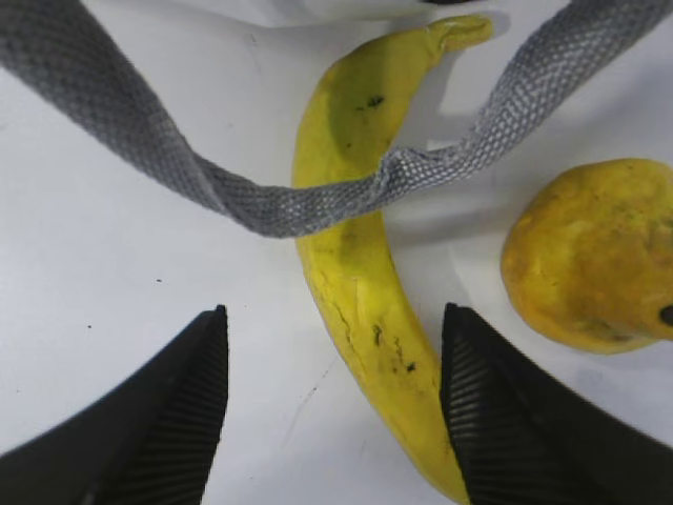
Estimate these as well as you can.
Given the gripper's current pointing direction, how far ahead of the fingertips is the banana @ column 357, row 253?
(A) 5.8 centimetres
(B) 12.0 centimetres
(C) 24.7 centimetres
(D) 2.8 centimetres
A
For the next grasp on the pear @ column 589, row 253, shift left or shift right?
(A) right
(B) left
A
Please report the left/right offset of the banana @ column 357, row 253 from the gripper.
0.9 centimetres right
What's the distance to the pear @ column 589, row 253 from the camera position?
(A) 78.2 centimetres
(B) 7.4 centimetres
(C) 35.6 centimetres
(D) 16.2 centimetres
D
